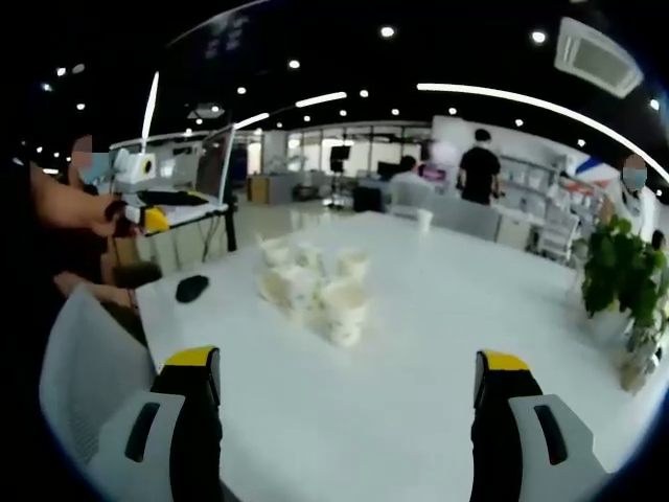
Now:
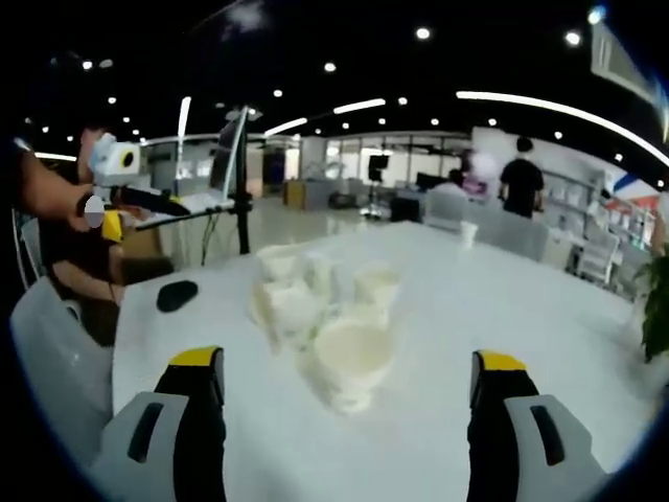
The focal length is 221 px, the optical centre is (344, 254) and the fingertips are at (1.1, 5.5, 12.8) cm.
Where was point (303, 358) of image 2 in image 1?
[310, 314]
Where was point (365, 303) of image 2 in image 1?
[346, 275]
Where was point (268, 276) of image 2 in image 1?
[271, 263]
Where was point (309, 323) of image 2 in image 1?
[312, 289]
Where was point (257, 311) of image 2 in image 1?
[266, 290]
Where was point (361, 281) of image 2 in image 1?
[343, 261]
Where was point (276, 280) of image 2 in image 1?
[277, 266]
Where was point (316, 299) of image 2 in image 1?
[312, 274]
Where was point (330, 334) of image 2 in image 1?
[331, 290]
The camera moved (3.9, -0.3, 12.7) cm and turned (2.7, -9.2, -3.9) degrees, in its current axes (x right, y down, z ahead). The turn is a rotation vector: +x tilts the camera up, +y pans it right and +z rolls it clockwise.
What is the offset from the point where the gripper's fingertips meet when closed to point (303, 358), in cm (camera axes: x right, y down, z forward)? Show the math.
Same point in image 1: (310, 314)
Lens distortion: small
Corrected for the turn = (310, 314) rotated by (-2.7, 9.2, 3.9) degrees = (341, 323)
Shift in x = 341 − 303 = 38 px
Pixels from centre = 341 − 344 = -3 px
Depth = (focal length × move right − pixels from centre × move ahead) / shift = (221 × 3.9 − (-3) × 12.7) / 38 = (861.9 − (-38.1)) / 38 = 900 / 38 = 23.7 cm
Right of the camera ≈ -4.9 cm
Down from the camera ≈ 12.3 cm
Offset = (right, down, depth) − fingertips = (-4.9, 12.3, 23.7) − (1.1, 5.5, 12.8) = (-6.0, 6.8, 10.9) cm
Between the fingers? no
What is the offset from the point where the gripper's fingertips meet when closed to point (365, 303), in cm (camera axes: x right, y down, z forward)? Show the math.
Same point in image 1: (346, 275)
Lens distortion: small
Corrected for the turn = (346, 275) rotated by (-2.7, 9.2, 3.9) degrees = (380, 287)
Shift in y = 287 − 303 = -16 px
Pixels from centre = 287 − 254 = 33 px
Depth = (focal length × move down − pixels from centre × move ahead) / shift = (221 × (-0.3) − 33 × 12.7) / (-16) = (-66.3 − 419.1) / (-16) = -485.4 / (-16) = 30.3 cm
Right of the camera ≈ 2.8 cm
Down from the camera ≈ 6.9 cm
Offset = (right, down, depth) − fingertips = (2.8, 6.9, 30.3) − (1.1, 5.5, 12.8) = (1.7, 1.4, 17.5) cm
Between the fingers? no
